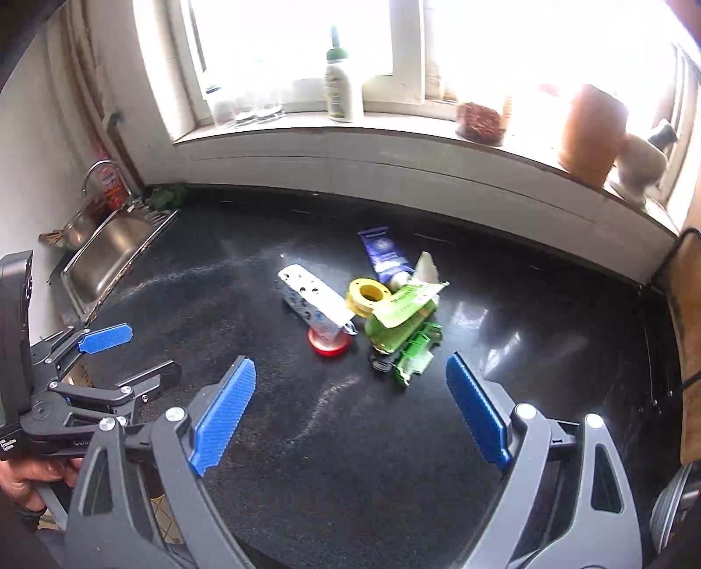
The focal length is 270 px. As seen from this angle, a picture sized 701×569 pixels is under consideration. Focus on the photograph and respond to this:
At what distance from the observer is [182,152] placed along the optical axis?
1.703 feet

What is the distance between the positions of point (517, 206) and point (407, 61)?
0.927ft

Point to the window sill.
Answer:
(394, 131)

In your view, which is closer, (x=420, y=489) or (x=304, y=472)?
(x=420, y=489)

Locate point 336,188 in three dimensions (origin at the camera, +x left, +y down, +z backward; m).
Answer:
(0.029, -0.176, -0.460)

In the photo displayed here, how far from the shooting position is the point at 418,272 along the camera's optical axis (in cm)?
33.8

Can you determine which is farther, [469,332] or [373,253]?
[373,253]

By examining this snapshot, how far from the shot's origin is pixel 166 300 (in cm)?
40.3

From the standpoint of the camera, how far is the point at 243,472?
23.4 centimetres

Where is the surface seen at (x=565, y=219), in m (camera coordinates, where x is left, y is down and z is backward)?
(-0.325, -0.102, -0.304)

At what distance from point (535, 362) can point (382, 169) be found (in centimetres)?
36.0

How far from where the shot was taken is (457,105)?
304 millimetres

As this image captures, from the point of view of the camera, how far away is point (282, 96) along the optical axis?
16.47 inches

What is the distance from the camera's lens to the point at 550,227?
328 millimetres

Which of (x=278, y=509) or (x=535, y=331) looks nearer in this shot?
(x=278, y=509)

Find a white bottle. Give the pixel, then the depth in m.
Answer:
(338, 83), 0.315 m

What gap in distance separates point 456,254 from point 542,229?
15.4 cm

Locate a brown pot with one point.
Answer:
(589, 131)

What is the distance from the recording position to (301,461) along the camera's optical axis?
24.4cm

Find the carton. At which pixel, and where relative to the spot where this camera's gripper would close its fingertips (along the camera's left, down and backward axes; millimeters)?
(313, 302), offset (48, -17, -195)

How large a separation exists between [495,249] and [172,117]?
78.8cm

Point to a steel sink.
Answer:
(112, 250)
